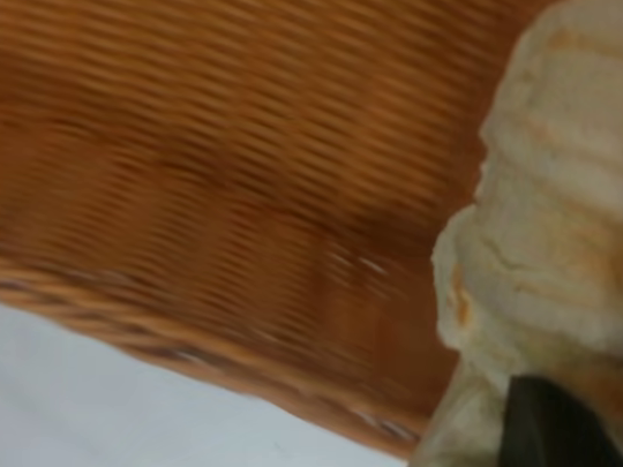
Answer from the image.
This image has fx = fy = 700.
[request] For this image, determine the depth of point column 527, row 406.
1) 3.3 cm
2) 4.9 cm
3) 7.3 cm
4) 11.0 cm
[reply] 4) 11.0 cm
[request] How much extra depth does point column 503, row 8 have over point column 473, row 466?
1) 9.0 cm
2) 32.4 cm
3) 21.1 cm
4) 13.8 cm
[reply] 4) 13.8 cm
[request] distance camera point column 427, row 386
1) 21.8 cm
2) 13.0 cm
[reply] 1) 21.8 cm
[request] i need the depth for point column 55, row 89
1) 15.8 cm
2) 27.4 cm
3) 9.2 cm
[reply] 2) 27.4 cm
[request] Find the distance between point column 365, row 133 and the camera.
1) 13.1 cm
2) 26.8 cm
[reply] 2) 26.8 cm
[request] If I'm looking through this camera, how far away is point column 406, row 183?
1) 4.3 cm
2) 7.9 cm
3) 27.0 cm
4) 14.6 cm
[reply] 3) 27.0 cm
[request] Not the pixel distance, the real one: how far is point column 503, row 8 from point column 473, row 466?
1) 18.6 cm
2) 10.4 cm
[reply] 1) 18.6 cm
